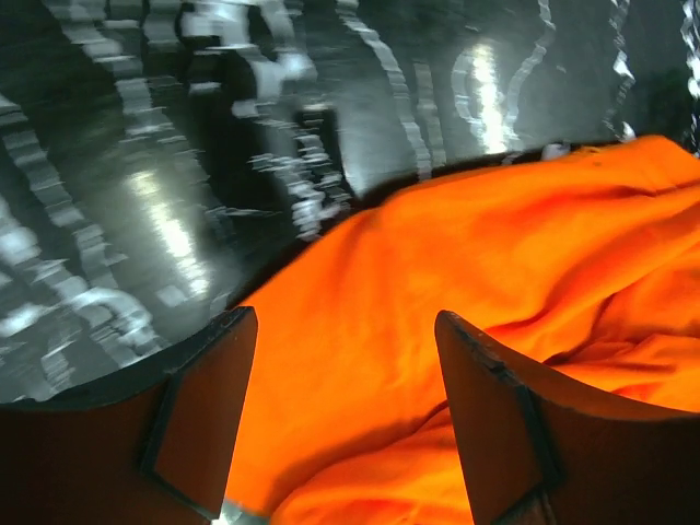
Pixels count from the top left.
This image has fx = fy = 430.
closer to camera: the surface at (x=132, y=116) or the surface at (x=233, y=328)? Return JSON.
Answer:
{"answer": "surface at (x=233, y=328)"}
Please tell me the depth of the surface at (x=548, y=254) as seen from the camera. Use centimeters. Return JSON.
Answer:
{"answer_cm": 20.9}
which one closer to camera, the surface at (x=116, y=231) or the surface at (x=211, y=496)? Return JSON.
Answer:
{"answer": "surface at (x=211, y=496)"}
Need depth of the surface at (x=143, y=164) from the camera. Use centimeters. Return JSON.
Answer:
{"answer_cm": 16.3}
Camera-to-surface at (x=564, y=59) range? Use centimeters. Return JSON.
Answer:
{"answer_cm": 18.3}
